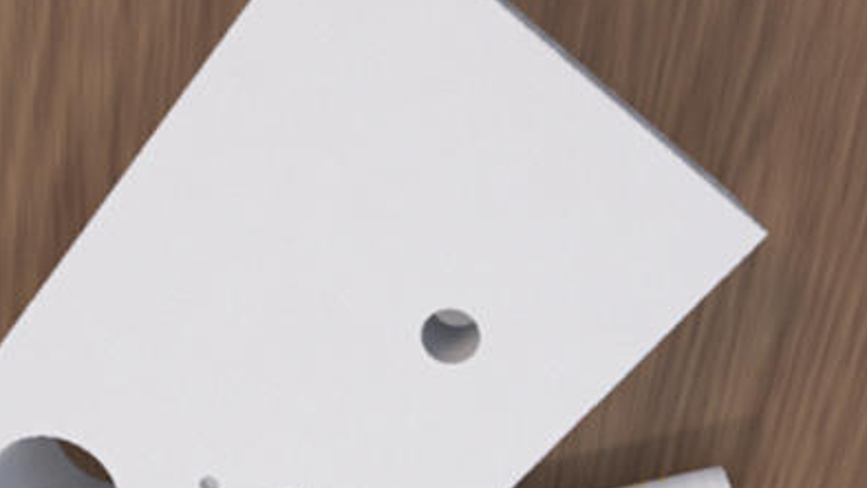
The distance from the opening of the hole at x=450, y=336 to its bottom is 2.4 cm.
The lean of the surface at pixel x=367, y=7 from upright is 90 degrees.
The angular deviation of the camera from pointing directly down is 18 degrees.
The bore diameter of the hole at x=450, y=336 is 1.4 cm.
